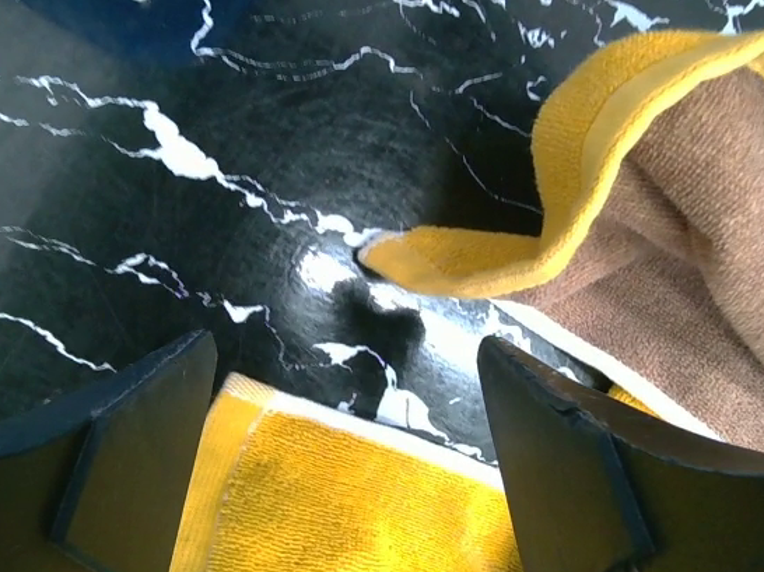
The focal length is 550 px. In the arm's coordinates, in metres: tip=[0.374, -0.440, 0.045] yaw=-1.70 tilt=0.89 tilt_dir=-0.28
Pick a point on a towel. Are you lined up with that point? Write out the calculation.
Towel: pixel (661, 266)
Where the gripper would land if lowered vertically: (331, 342)
Offset right in the picture ~ 0.101 m
Offset up in the picture ~ 0.025 m
Picture right, in the arm's axes = (cos(yaw), sin(yaw)) = (cos(-1.70), sin(-1.70)) = (-0.129, -0.992)
Picture up, in the arm's axes = (-sin(yaw), cos(yaw)) = (0.992, -0.129)
Move = offset right * picture right + offset up * picture up = 0.101 * (-0.129, -0.992) + 0.025 * (0.992, -0.129) = (0.012, -0.103) m
New position = tip + move = (0.374, -0.440) + (0.012, -0.103) = (0.386, -0.543) m
Length of the move = sqrt(0.012**2 + (-0.103)**2) = 0.104 m
Lined up (within 0.02 m)? 0.104 >= 0.02, so no
